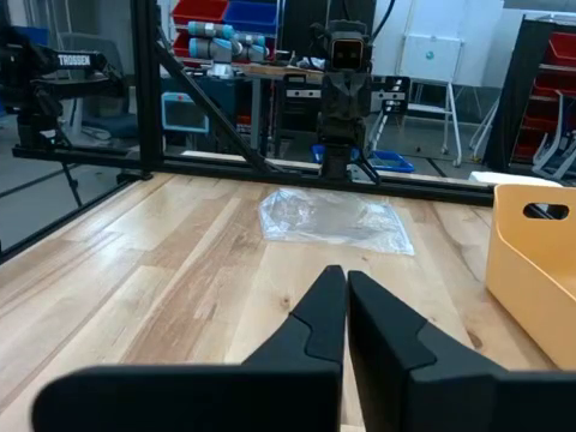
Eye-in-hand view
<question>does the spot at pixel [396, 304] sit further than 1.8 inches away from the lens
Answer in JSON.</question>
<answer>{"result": true}</answer>
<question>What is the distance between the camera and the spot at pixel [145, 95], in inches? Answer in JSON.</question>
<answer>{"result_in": 27.9}</answer>
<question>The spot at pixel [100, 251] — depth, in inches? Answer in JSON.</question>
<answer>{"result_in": 18.4}</answer>
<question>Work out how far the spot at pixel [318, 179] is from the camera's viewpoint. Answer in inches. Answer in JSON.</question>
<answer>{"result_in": 28.9}</answer>
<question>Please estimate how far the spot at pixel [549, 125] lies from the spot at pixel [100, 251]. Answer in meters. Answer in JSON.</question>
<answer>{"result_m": 4.429}</answer>
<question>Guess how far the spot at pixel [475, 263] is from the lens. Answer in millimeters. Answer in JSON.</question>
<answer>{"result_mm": 496}</answer>
